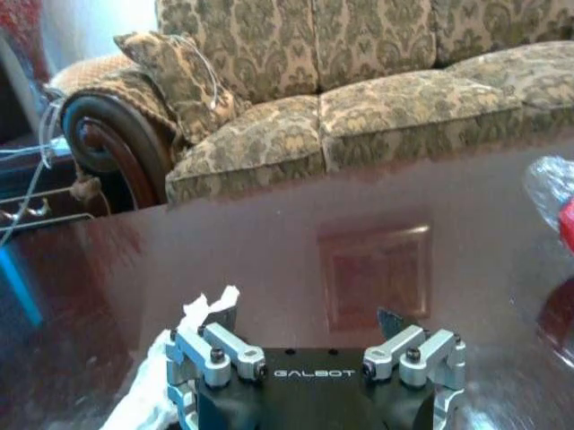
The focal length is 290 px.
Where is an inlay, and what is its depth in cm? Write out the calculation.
Location: (377, 264)
Edge pixels: (324, 283), (429, 273)
Apparent span = √((429 - 324)² + (283 - 273)²) = 105 px
True span ≈ 10.8 cm
Depth = focal length · true span / apparent span = 290 · 10.8 / 105 = 29.8 cm
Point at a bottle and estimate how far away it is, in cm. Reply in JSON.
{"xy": [556, 202], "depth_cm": 29.0}
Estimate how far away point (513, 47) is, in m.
1.231
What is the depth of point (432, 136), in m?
0.808
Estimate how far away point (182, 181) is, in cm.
92.2
